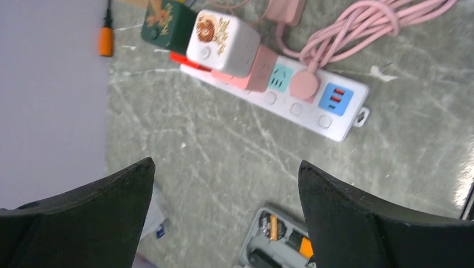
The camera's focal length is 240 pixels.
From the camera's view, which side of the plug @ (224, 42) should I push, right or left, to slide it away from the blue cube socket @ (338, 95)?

right

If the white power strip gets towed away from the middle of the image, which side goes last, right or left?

left

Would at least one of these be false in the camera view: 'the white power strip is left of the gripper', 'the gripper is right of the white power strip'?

yes

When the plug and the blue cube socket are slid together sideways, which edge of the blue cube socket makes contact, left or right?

left

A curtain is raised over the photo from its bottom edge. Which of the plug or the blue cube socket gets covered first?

the blue cube socket

